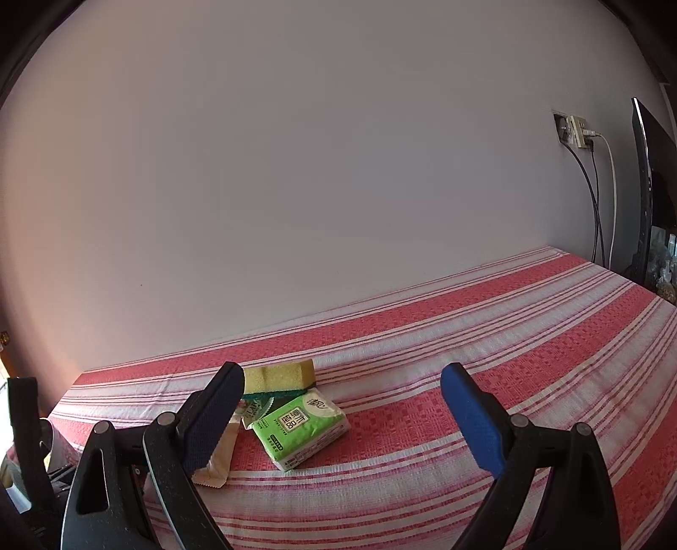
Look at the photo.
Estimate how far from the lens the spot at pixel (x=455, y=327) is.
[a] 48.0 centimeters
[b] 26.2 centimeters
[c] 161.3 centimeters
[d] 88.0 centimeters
b

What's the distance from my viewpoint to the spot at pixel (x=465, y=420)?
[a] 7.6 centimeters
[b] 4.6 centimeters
a

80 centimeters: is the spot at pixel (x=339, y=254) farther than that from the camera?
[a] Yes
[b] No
b

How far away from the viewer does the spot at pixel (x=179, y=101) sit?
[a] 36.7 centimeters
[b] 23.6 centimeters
b

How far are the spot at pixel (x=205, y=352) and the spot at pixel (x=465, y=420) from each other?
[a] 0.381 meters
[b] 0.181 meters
a

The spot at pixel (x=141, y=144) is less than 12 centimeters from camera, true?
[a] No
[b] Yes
a

